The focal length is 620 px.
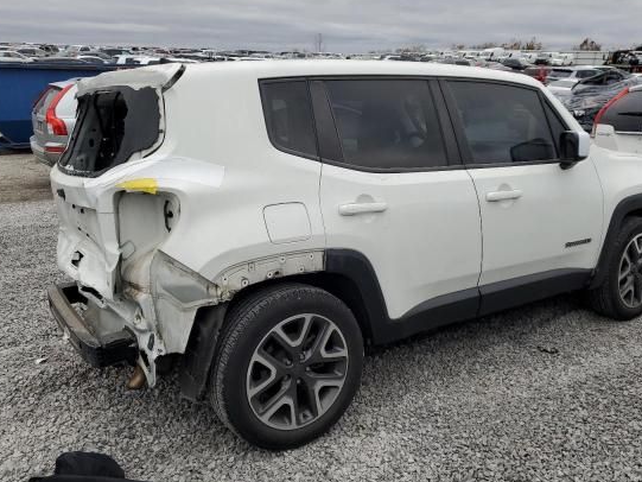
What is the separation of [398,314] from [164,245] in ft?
4.14

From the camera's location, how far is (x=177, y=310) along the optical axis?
105 inches

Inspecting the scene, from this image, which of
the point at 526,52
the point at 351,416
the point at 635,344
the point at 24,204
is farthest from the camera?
the point at 526,52

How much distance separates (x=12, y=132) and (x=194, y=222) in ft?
40.2

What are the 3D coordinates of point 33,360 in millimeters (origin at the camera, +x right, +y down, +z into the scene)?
(-1786, 742, 3934)

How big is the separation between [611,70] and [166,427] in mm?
20540

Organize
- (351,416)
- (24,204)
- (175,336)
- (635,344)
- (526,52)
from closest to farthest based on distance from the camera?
1. (175,336)
2. (351,416)
3. (635,344)
4. (24,204)
5. (526,52)

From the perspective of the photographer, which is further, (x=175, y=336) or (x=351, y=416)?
(x=351, y=416)

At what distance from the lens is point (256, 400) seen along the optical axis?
9.30 feet

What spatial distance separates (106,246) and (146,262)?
203 millimetres

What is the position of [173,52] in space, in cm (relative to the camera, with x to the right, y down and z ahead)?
(-1155, -1479, 4893)

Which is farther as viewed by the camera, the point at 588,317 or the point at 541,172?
the point at 588,317

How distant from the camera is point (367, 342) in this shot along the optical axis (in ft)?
10.8

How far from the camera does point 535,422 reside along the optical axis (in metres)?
3.15

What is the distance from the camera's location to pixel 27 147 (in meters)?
13.6

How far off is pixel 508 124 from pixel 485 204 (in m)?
0.65

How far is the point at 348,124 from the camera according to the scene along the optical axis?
10.2 feet

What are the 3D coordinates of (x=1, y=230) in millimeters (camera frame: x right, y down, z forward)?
(-3643, -117, 7212)

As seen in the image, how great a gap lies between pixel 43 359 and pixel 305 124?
2.30 metres

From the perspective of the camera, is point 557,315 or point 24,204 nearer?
point 557,315

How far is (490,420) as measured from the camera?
3.17 m

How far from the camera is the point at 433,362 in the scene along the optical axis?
3.82 metres

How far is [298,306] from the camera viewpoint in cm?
282
